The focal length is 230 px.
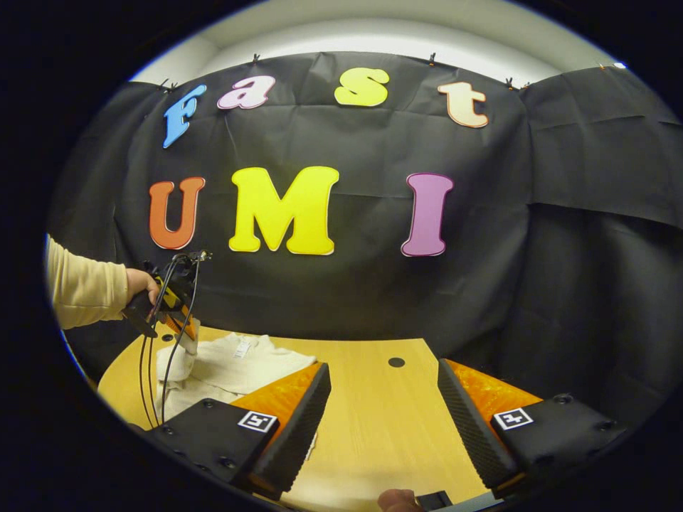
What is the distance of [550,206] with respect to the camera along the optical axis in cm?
53.7

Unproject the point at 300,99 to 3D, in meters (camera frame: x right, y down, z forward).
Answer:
(-0.196, -0.673, 0.667)

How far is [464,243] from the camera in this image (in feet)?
2.41

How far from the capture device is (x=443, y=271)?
30.18 inches

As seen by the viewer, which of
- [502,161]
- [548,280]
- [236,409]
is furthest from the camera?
[502,161]

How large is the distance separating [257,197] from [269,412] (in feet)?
2.46

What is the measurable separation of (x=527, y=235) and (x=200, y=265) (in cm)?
125.7

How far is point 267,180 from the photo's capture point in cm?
70.7

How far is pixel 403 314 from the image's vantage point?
2.645 ft

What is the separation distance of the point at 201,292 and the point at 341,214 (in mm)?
645

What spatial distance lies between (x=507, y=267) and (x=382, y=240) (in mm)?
513

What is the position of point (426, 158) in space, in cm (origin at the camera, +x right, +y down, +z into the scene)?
(27.9, -38.9, 68.7)

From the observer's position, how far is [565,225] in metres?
0.47

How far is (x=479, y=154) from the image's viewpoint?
65.5 centimetres

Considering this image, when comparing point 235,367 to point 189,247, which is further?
point 189,247

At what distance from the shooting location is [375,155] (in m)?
0.70

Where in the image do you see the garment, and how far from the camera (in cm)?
(227, 374), 51.6 cm

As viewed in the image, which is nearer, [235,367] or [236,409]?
[236,409]
